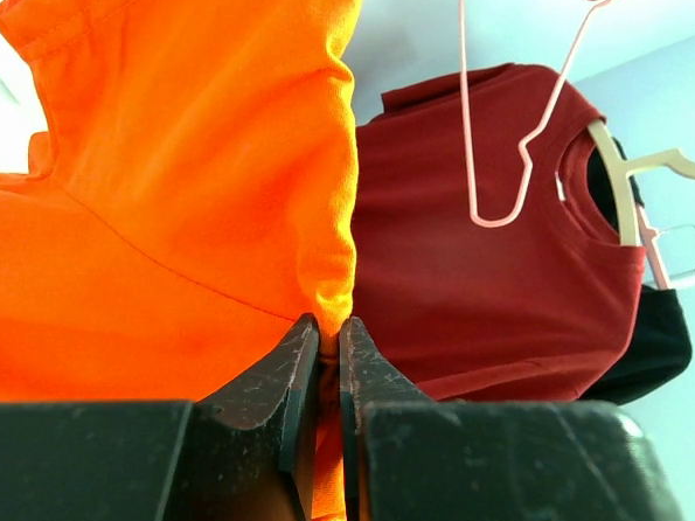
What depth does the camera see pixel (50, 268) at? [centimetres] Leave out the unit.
17.5

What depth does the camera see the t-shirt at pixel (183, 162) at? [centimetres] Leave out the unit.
16.1

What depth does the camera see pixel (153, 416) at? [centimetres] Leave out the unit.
3.3

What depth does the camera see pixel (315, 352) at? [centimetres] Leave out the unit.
11.1

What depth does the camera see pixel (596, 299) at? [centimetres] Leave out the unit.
41.9

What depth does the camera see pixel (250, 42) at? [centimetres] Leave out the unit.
15.4

